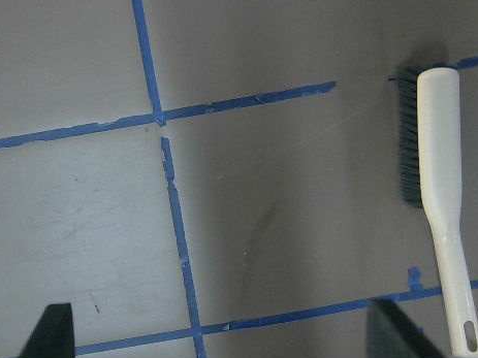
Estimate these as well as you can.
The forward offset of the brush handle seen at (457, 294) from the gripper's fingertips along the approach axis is 30cm.
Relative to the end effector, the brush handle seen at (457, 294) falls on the right.
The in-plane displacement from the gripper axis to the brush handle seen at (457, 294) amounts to 26cm to the right and 12cm down.
